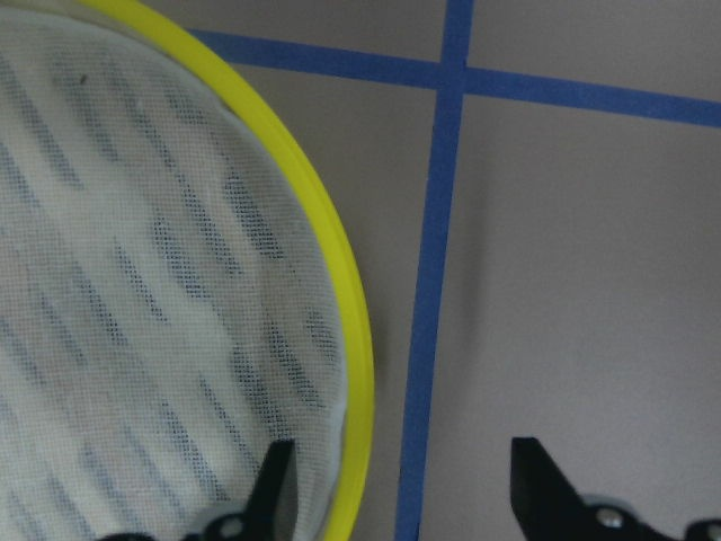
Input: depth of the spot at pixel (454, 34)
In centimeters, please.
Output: about 19.2 centimeters
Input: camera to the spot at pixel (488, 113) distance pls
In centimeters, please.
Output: about 19.4 centimeters
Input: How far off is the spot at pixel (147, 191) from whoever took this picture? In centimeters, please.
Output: about 16.7 centimeters
